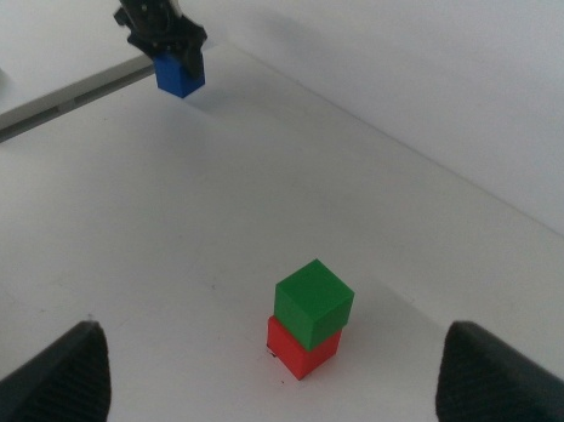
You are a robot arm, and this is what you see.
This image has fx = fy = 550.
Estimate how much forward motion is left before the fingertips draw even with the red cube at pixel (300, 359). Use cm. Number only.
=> 33.2
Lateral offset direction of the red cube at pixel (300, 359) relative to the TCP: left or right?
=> right
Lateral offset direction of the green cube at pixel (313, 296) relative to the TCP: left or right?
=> right
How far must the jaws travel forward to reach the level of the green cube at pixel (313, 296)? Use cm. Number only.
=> 31.6
